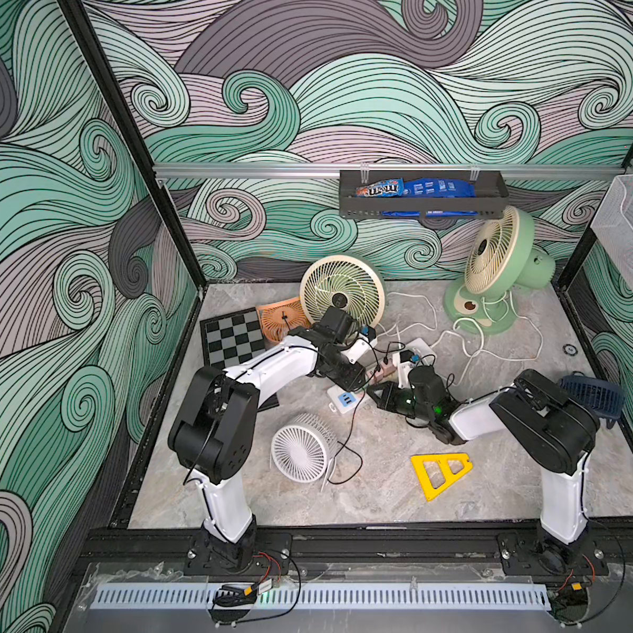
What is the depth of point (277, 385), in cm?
58.7
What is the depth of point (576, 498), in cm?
57.9
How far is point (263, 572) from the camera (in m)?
0.726
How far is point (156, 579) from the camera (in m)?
0.723
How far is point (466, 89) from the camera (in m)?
0.832
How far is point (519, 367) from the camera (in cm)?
103.2
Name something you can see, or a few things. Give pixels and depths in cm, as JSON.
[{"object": "cream green round fan", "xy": [333, 283], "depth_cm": 100.1}, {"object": "green pedestal desk fan", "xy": [502, 262], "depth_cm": 88.2}, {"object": "white round desk fan", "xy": [301, 451], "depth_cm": 78.7}, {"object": "yellow triangle ruler", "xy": [450, 478], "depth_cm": 83.4}, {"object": "white perforated cable duct", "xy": [104, 595], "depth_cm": 71.2}, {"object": "black cable of white fan", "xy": [346, 445], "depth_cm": 89.2}]
